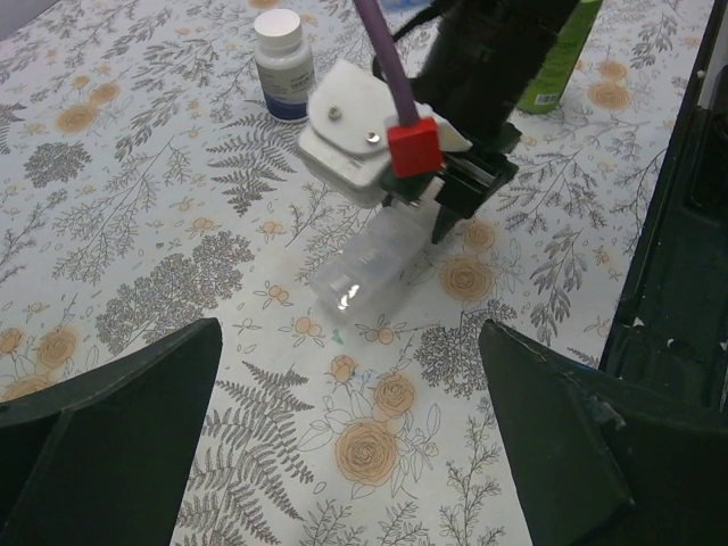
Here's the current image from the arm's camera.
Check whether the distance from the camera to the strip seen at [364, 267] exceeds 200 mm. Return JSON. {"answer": true}
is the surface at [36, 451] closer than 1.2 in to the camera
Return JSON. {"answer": false}
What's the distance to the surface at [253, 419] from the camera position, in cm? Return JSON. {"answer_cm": 30}
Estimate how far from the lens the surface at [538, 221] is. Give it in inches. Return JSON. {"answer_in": 14}
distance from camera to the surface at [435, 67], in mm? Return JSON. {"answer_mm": 230}
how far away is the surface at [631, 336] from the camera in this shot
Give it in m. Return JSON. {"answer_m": 0.32}
